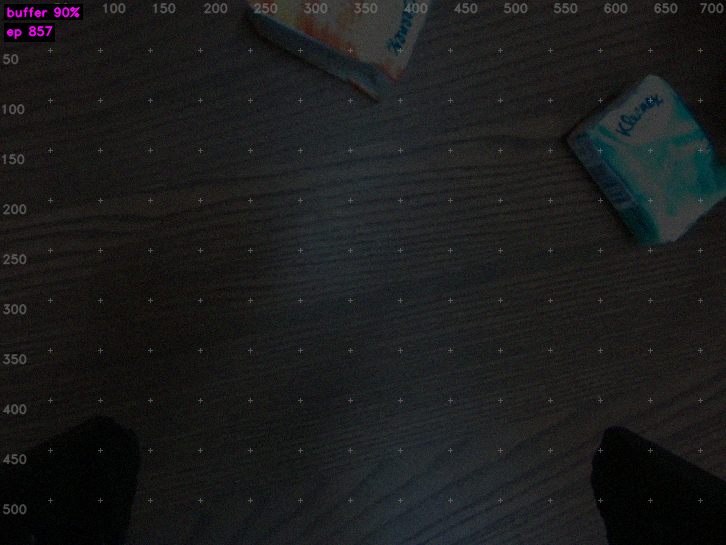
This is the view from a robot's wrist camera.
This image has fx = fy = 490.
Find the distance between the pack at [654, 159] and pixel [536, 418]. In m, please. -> 0.150 meters.
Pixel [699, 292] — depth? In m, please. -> 0.288 meters.
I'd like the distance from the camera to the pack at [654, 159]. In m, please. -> 0.245 meters.
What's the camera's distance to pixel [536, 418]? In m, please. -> 0.275 meters.
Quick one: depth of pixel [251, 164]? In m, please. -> 0.241 meters.
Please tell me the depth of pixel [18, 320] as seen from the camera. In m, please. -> 0.228 meters.
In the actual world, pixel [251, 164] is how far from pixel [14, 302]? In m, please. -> 0.128 meters.
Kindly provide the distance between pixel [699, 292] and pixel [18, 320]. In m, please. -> 0.365 meters.
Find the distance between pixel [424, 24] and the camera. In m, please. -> 0.252 meters.
